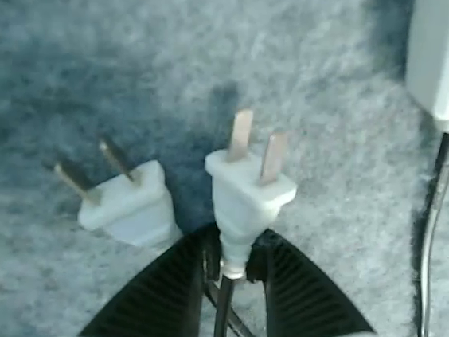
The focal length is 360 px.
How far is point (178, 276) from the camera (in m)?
0.097
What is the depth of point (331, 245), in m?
0.130
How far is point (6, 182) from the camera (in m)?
0.103
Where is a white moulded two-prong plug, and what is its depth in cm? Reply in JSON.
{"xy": [130, 205], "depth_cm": 9.8}
